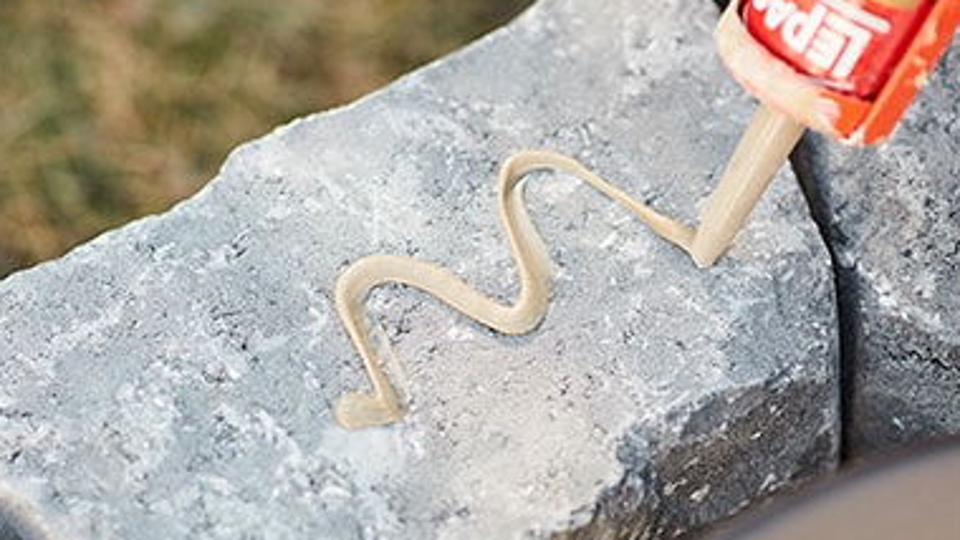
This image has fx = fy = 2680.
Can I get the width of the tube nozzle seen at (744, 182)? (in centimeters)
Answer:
1.2cm.
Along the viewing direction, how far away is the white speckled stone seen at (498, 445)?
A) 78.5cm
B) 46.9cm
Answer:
A
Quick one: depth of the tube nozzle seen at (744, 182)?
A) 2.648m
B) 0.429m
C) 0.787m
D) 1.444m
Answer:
C
